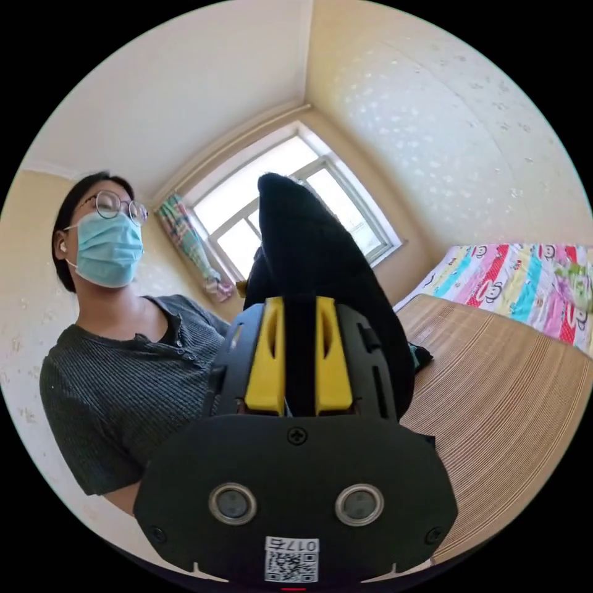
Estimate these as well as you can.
(1) what depth is the surface at <253, 443> at
[A] 0.159 m
[B] 0.312 m
[C] 0.081 m
[D] 0.042 m
Solution: D
(2) what depth is the surface at <247, 446> at
[A] 0.026 m
[B] 0.041 m
Solution: B
(3) how far is it the surface at <247, 446> to the surface at <253, 443>
Solution: 0.002 m
